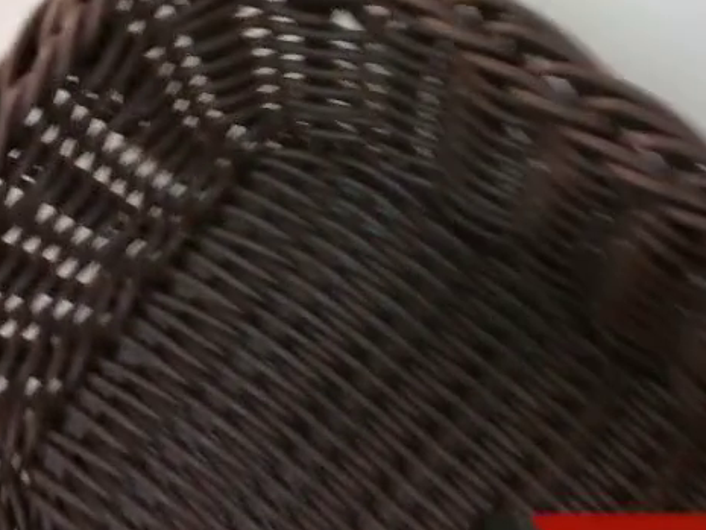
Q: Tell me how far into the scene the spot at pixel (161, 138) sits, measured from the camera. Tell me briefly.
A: The estimated depth of the spot at pixel (161, 138) from the camera is 20.7 centimetres.
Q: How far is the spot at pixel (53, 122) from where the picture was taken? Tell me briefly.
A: The depth of the spot at pixel (53, 122) is 18.8 centimetres.
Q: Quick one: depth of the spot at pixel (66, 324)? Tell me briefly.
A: The camera is separated from the spot at pixel (66, 324) by 21.5 centimetres.
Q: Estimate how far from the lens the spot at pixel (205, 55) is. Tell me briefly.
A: Measured from the camera, the spot at pixel (205, 55) is 20.3 centimetres away.
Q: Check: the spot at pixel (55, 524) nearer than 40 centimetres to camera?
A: Yes.
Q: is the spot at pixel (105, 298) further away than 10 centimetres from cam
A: Yes.
